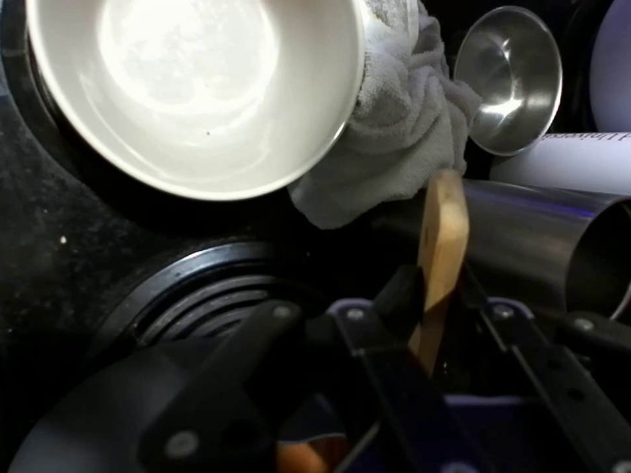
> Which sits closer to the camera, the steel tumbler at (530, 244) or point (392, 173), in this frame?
steel tumbler at (530, 244)
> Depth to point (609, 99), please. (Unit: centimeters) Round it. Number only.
41
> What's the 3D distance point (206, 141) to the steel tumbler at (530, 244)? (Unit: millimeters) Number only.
200
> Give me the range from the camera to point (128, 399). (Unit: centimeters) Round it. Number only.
28
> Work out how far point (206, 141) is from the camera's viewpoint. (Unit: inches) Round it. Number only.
12
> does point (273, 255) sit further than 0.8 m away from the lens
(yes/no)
no
